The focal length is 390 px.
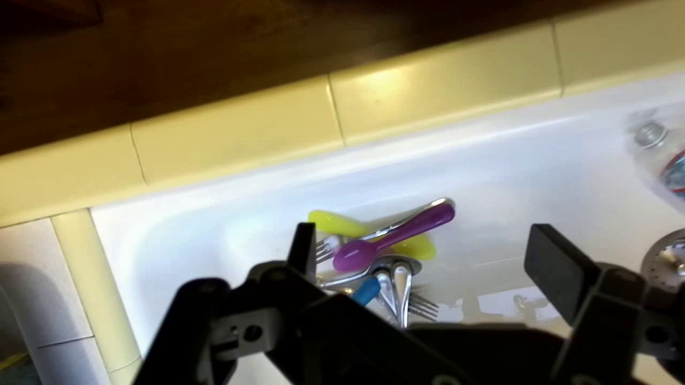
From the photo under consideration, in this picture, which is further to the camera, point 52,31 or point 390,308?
point 52,31

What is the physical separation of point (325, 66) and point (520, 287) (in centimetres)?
91.5

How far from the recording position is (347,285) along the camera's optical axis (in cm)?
49.3

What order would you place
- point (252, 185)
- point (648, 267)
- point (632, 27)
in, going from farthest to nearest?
1. point (648, 267)
2. point (252, 185)
3. point (632, 27)

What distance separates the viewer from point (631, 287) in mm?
110

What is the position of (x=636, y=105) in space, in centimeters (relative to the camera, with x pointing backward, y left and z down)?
(-30.4, -22.5, -6.9)

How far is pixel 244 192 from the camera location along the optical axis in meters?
0.34

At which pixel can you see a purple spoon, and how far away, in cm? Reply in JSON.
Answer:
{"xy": [396, 237], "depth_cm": 47.2}

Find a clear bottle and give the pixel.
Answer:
[655, 144]

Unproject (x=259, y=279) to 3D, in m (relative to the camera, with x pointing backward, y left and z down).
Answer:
(-0.114, 0.025, 0.025)

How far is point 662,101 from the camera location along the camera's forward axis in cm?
30.4

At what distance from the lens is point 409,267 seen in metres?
0.48

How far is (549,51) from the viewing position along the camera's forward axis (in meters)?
0.26

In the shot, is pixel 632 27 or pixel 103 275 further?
pixel 103 275

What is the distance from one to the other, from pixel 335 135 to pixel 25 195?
26.1 centimetres

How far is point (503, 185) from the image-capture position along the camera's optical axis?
458mm

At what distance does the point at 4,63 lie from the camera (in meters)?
1.33

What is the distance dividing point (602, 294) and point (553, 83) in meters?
0.21

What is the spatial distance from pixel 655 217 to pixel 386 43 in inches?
35.04
